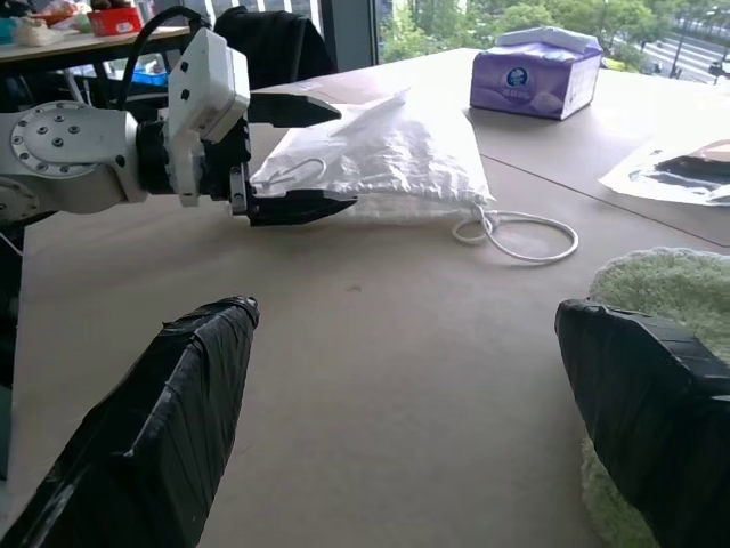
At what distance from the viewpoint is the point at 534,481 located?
0.506ft

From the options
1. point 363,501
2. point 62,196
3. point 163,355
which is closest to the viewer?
point 163,355

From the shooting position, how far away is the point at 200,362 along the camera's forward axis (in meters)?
0.071

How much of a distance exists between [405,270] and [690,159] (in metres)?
0.234

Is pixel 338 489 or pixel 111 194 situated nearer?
pixel 338 489

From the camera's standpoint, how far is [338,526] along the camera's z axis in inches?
5.92

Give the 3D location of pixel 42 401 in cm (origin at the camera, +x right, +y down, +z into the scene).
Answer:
(-14.6, 5.7, 20.7)

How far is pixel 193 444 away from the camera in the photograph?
2.58 inches

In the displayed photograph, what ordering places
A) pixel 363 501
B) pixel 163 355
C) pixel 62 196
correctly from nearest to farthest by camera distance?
1. pixel 163 355
2. pixel 363 501
3. pixel 62 196

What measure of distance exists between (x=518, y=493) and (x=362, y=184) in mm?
205

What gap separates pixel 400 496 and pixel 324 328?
9.4cm

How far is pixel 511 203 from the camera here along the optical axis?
306 millimetres

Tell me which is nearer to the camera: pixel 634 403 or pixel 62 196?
pixel 634 403

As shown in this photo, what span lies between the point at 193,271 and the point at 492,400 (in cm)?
18.9

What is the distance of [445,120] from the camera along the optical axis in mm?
358

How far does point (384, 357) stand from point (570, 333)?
4.80 inches

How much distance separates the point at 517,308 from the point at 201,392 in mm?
185

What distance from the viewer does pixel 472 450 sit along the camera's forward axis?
167 millimetres

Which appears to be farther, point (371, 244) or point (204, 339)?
point (371, 244)

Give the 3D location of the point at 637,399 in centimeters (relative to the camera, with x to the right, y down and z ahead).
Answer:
(4.3, 1.9, 7.0)

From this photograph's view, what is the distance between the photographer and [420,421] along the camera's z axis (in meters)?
0.180

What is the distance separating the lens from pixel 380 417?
18.4 cm

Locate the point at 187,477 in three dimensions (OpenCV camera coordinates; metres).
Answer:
(-0.024, 0.028, 0.064)
